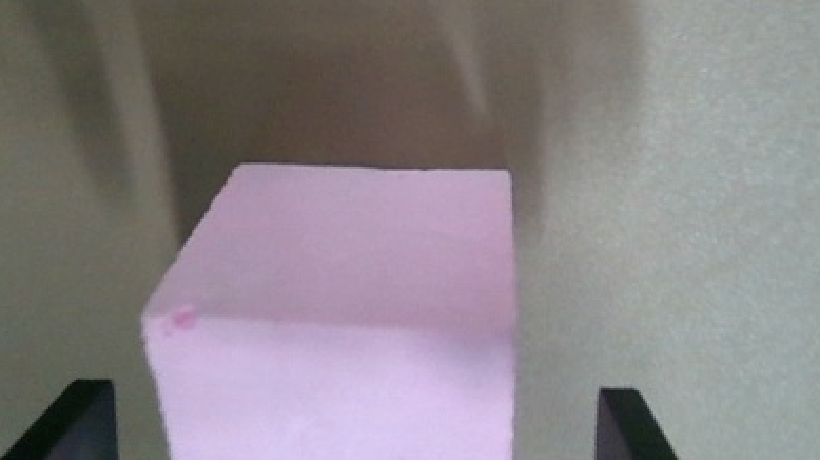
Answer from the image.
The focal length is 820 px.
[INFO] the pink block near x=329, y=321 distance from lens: 13.3 cm
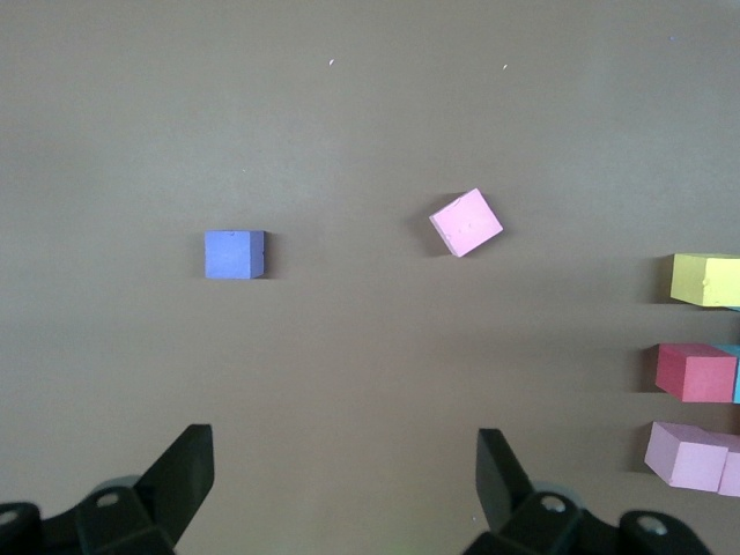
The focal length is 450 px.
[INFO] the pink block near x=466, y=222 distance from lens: 53.6 cm
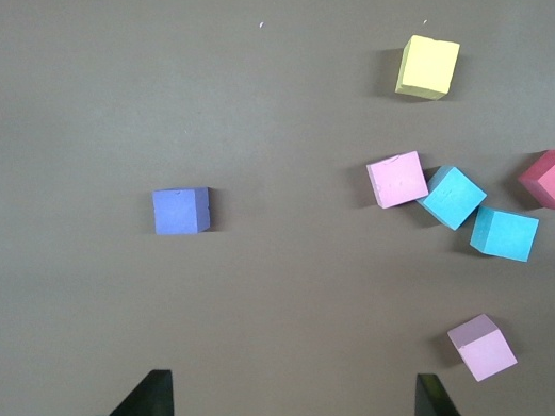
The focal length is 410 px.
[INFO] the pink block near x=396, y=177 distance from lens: 53.5 cm
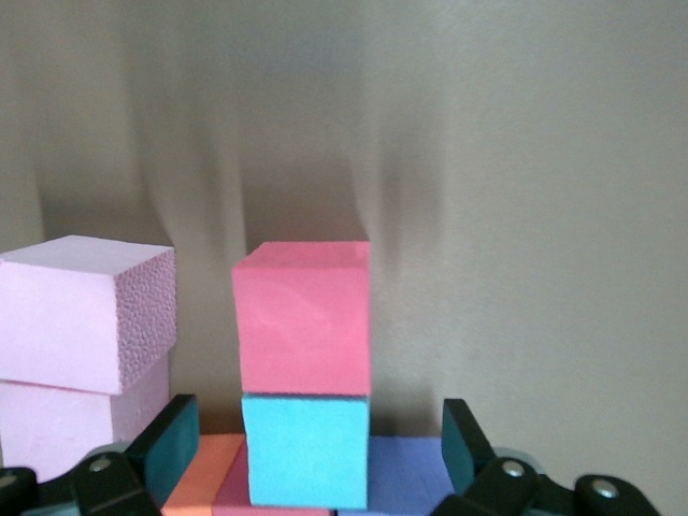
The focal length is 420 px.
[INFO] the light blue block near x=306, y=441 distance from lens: 19.5 cm
